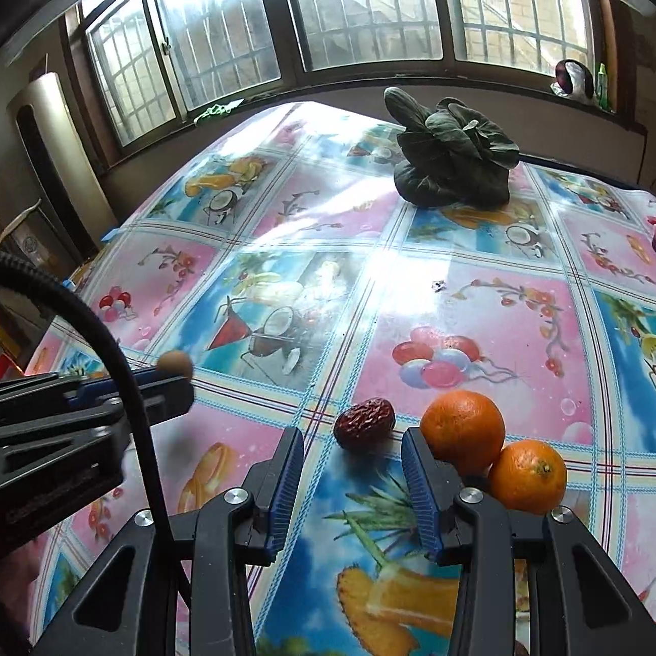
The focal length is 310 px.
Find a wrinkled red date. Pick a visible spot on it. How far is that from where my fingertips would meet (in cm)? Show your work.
Where the fingertips would meet: pixel (350, 444), depth ~ 12.9 cm
Wrinkled red date: pixel (366, 422), depth ~ 12.8 cm
Ahead = object depth - fingertip depth = 12.8 - 12.9 = -0.1 cm
Right of the fingertips ~ 0.7 cm
Down from the fingertips ~ -1.0 cm
Distance = sqrt(ahead**2 + right**2 + down**2) = sqrt((-0.1)**2 + 0.7**2 + (-1.0)**2) = 1.2 cm
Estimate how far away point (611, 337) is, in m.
0.147
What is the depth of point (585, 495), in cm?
10.2
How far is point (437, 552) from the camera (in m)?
0.065
